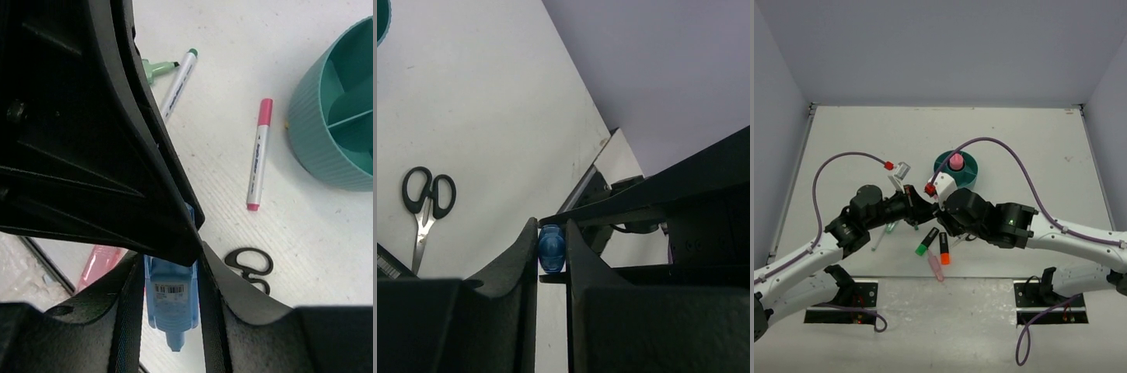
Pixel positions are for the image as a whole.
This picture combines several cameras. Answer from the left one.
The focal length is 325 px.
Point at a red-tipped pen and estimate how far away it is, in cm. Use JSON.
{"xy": [258, 154], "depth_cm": 34.5}
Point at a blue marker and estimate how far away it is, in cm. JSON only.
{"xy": [170, 290], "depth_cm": 13.7}
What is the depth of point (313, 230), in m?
0.350
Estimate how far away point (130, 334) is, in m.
0.086
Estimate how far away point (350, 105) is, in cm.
28.7
